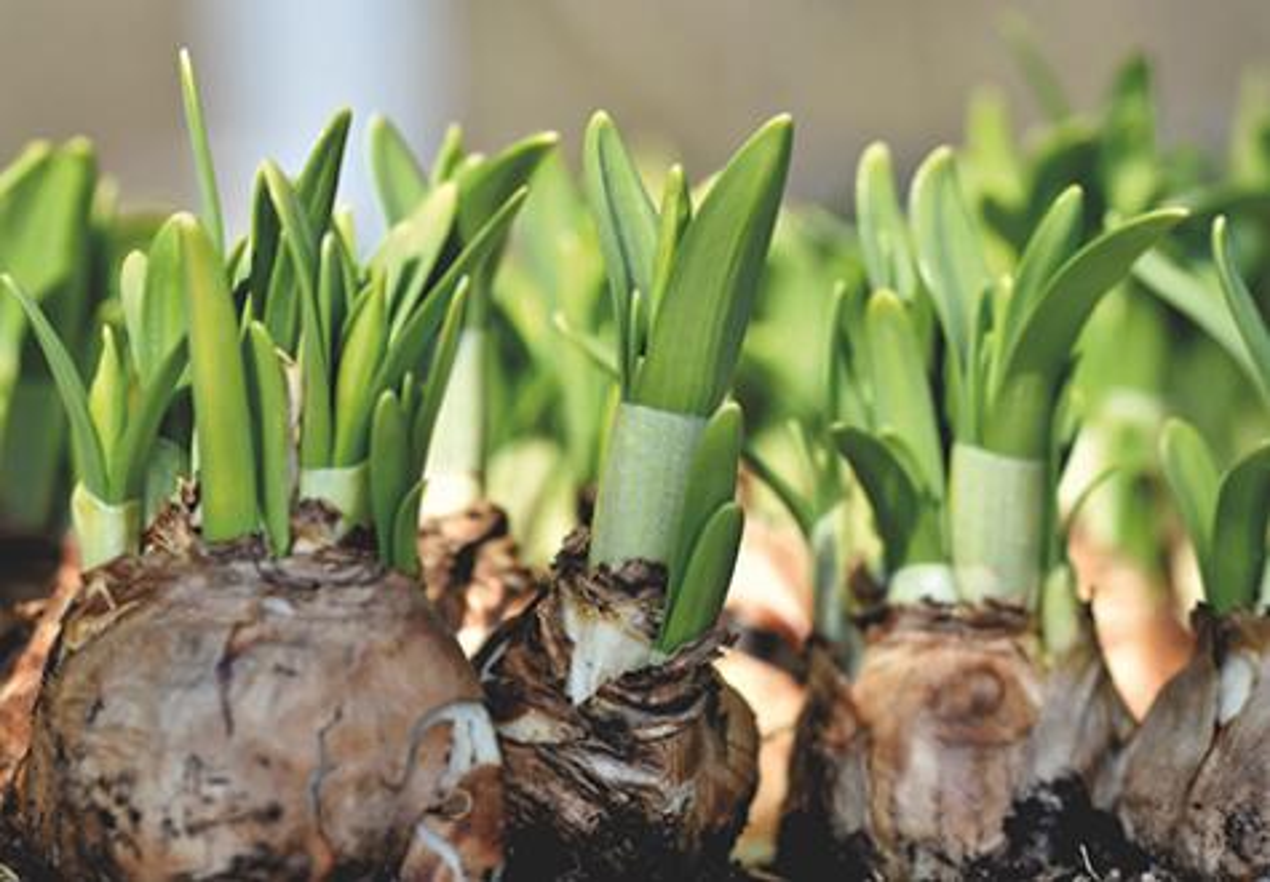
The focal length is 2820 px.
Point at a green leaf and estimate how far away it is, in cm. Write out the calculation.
Pixel: (217, 391)
Endpoints: (196, 220), (236, 538)
Span in the image = sqrt((236 - 196)^2 + (538 - 220)^2) = 321 px
Real span: about 4.1 cm
Distance = focal length * real span / span in the image = 2820 * 4.1 / 321 = 36.0 cm
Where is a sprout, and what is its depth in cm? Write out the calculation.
Pixel: (677, 362)
Endpoints: (667, 650), (677, 175)
Span in the image = sqrt((677 - 667)^2 + (650 - 175)^2) = 475 px
Real span: about 6.3 cm
Distance = focal length * real span / span in the image = 2820 * 6.3 / 475 = 37.4 cm
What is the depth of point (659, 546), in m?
0.375
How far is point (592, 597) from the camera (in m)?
0.374
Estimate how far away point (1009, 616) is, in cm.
40.2
